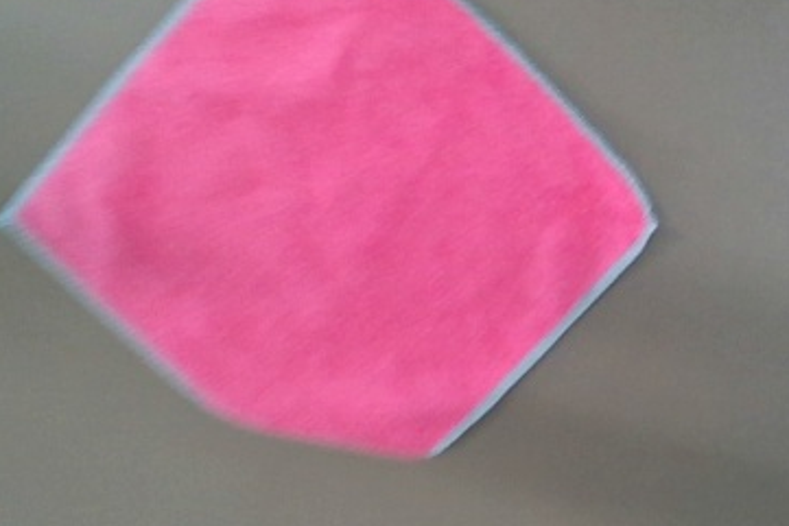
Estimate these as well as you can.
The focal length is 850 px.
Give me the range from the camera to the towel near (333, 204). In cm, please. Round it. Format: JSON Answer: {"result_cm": 42}
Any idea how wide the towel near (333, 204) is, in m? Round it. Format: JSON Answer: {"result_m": 0.24}
